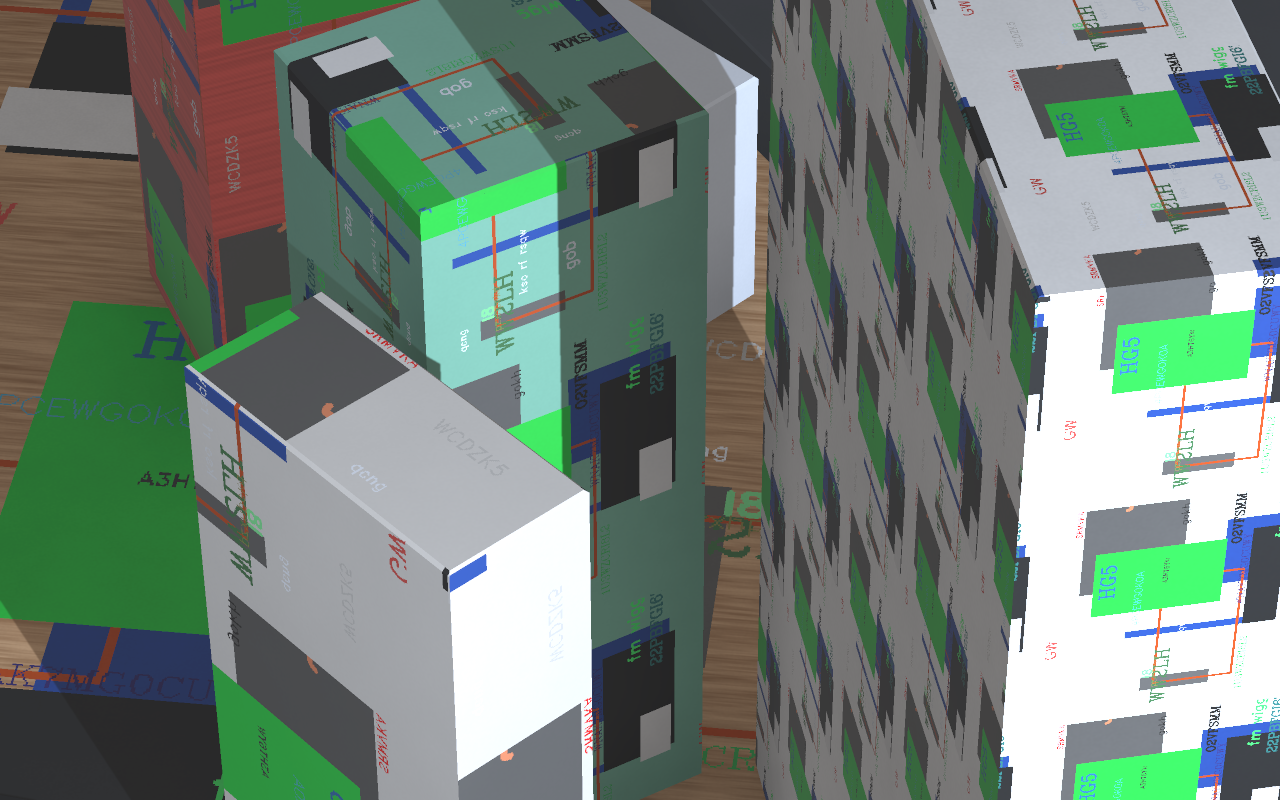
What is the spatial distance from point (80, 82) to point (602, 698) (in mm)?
348

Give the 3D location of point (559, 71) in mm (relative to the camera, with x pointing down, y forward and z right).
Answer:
(-73, 944, -18)

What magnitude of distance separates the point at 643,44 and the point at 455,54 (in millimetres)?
230

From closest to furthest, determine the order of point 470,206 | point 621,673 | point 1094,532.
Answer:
point 1094,532, point 470,206, point 621,673

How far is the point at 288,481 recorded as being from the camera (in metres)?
0.886

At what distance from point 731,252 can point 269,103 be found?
0.507 feet

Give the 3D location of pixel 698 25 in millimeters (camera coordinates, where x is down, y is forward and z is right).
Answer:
(-112, 1272, 17)

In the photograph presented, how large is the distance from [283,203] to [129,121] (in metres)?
0.160

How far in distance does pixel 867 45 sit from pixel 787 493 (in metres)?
0.179

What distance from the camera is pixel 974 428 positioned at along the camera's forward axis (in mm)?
766

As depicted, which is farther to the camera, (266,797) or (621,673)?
(621,673)

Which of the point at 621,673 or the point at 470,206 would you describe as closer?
the point at 470,206

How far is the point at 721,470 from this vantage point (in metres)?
1.159

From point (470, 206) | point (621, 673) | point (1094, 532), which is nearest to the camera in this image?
point (1094, 532)

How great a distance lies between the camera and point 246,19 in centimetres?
108.8

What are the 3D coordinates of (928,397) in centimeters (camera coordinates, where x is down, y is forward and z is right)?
(0.0, 80.4, 5.4)

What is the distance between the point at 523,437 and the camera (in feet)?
3.162

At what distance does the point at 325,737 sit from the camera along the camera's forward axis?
92.9cm

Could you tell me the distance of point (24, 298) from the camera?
1.214 metres

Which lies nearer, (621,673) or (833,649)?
(833,649)

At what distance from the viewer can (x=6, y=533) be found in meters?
1.140

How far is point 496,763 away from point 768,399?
0.438 ft

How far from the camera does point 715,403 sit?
1180mm
